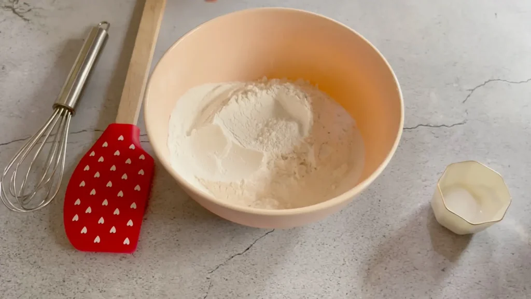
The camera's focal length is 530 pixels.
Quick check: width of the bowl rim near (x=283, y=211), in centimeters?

~18.3 centimeters.

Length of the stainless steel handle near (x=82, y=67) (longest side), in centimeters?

~9.4 centimeters.

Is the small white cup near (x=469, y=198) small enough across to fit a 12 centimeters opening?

Yes.

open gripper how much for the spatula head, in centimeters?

~7.0 centimeters.

